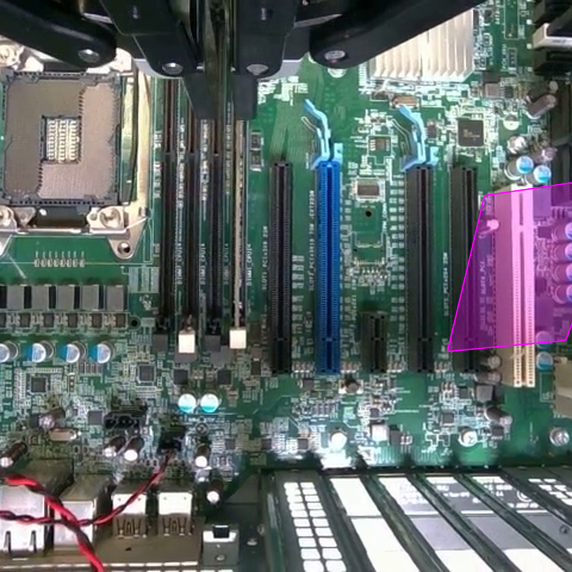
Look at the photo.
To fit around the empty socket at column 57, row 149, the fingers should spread 4.7 centimeters.
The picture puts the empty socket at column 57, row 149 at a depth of 20.3 centimeters.
